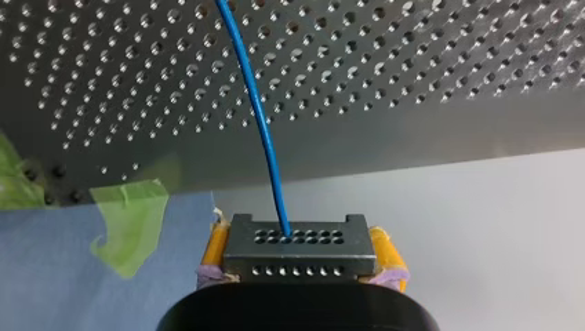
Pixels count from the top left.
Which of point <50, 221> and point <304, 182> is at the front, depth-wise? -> point <304, 182>
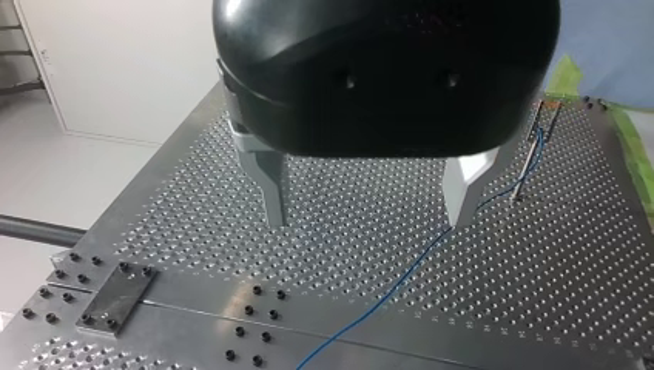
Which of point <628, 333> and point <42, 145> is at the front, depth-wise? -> point <628, 333>
